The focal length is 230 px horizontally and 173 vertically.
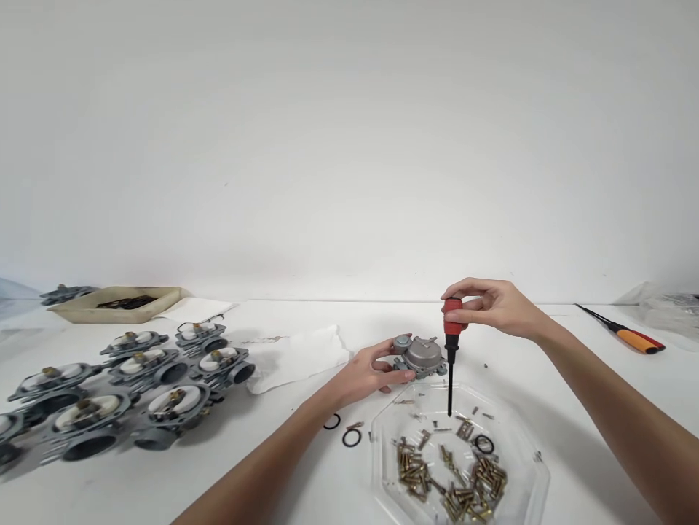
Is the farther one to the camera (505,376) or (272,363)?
(272,363)

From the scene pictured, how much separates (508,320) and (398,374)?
0.602 ft

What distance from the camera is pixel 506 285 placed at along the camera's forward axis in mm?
246

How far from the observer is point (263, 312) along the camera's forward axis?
62.6cm

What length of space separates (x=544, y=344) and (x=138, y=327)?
0.78 metres

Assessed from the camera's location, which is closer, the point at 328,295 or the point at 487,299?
the point at 487,299

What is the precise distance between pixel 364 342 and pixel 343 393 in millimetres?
173

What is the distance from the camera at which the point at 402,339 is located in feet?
1.13

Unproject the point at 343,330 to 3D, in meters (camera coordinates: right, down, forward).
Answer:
(-0.009, 0.193, 0.512)

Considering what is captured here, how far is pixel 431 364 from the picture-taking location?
1.043ft

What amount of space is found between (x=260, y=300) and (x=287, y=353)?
0.855 feet

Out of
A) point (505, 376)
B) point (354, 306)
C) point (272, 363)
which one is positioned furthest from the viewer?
point (354, 306)

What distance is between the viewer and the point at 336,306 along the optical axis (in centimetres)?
60.4

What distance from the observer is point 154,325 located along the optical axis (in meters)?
0.62

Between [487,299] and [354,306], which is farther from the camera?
[354,306]

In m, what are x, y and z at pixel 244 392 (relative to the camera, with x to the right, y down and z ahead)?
(-0.152, 0.259, 0.392)

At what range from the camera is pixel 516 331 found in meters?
0.23

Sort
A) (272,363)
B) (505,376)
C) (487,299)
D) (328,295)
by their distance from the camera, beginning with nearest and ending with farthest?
(487,299) → (505,376) → (272,363) → (328,295)

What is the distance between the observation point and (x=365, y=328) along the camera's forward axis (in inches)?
19.89

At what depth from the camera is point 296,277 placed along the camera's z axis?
2.715 feet

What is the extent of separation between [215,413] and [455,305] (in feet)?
1.26

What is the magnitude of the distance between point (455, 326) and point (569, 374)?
0.448 feet

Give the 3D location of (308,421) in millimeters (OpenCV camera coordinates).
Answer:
(-44, 237, 277)
